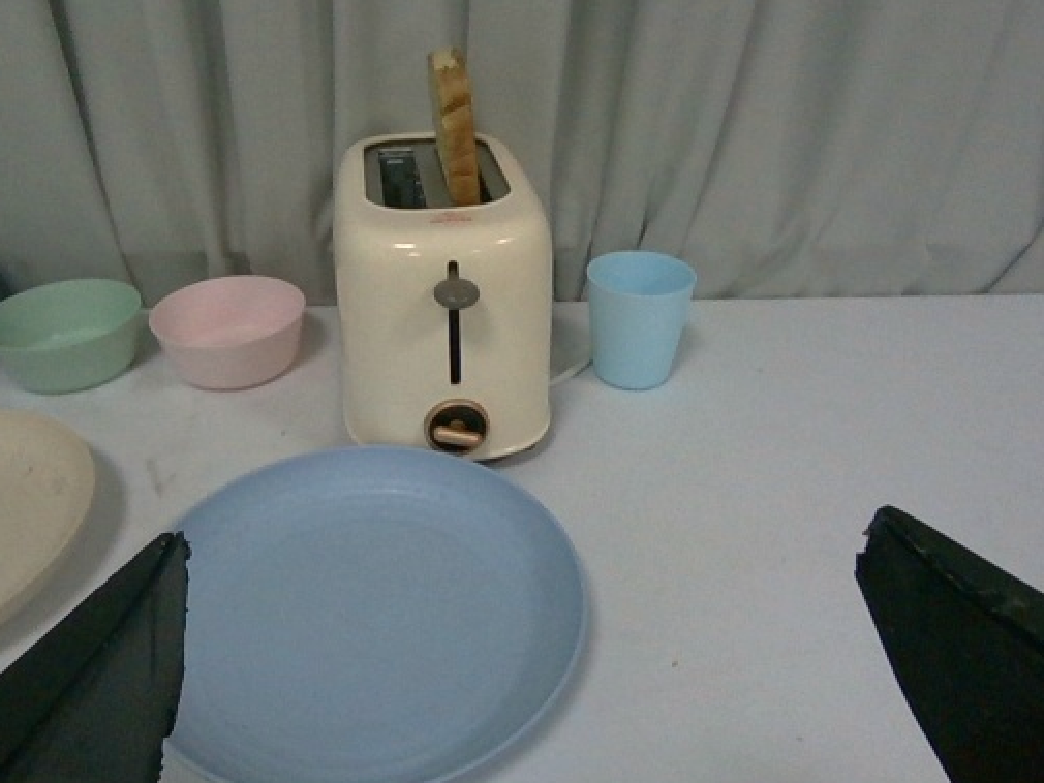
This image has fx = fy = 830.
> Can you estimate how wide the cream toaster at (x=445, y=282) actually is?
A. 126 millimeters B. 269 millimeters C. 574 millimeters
A.
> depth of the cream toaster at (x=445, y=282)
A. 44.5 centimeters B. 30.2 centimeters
A.
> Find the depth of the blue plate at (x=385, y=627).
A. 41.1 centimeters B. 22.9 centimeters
A.
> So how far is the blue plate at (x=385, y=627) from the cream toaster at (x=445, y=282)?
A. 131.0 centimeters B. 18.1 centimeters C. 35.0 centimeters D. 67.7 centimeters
B.
